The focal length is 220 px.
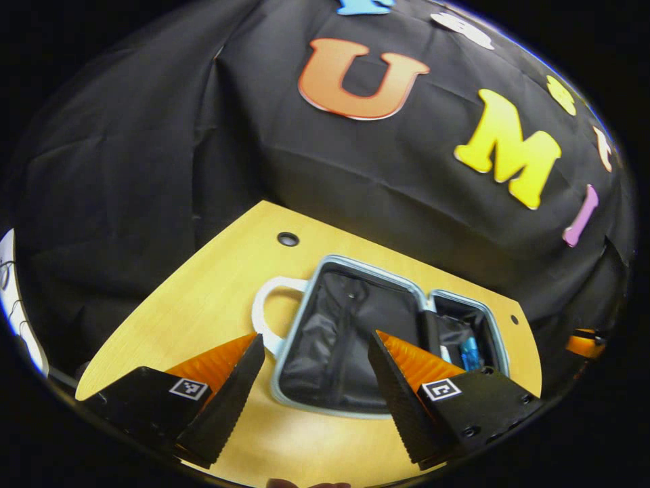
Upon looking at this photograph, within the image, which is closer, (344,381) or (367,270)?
(344,381)

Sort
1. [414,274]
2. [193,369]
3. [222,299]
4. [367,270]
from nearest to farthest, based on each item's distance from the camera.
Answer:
[193,369]
[222,299]
[367,270]
[414,274]

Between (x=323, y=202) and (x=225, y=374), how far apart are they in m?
0.50

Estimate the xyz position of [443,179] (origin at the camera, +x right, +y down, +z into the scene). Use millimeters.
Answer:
(287, -179, 443)

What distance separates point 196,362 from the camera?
8.4 cm

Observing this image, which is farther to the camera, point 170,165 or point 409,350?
point 170,165

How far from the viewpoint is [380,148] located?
437 mm

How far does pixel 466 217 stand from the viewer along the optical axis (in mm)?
475

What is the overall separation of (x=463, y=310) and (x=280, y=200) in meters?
0.55

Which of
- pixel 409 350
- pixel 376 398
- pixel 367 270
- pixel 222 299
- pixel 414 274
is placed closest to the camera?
pixel 409 350

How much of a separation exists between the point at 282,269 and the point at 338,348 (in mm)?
203

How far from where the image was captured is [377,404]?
18.0 centimetres

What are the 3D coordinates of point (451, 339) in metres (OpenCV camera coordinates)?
(0.258, 0.219, 0.339)

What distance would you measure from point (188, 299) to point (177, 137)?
0.42 metres

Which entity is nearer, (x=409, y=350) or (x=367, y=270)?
(x=409, y=350)

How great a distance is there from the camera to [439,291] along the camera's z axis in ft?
1.25

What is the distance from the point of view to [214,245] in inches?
14.94

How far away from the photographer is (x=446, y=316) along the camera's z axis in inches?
15.66

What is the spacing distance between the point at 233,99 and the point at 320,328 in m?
0.60

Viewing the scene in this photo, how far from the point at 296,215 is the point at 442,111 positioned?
1.602 ft

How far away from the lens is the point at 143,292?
458mm

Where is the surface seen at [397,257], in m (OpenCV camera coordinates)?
(0.198, 0.043, 0.557)

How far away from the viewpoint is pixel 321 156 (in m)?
0.47
